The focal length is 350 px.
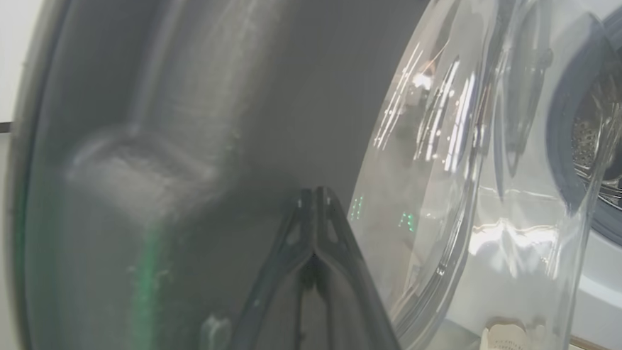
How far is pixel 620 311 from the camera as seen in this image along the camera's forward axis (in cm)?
43.3

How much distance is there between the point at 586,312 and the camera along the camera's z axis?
0.463 meters

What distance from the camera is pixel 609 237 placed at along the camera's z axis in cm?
41.9

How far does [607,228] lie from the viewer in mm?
417
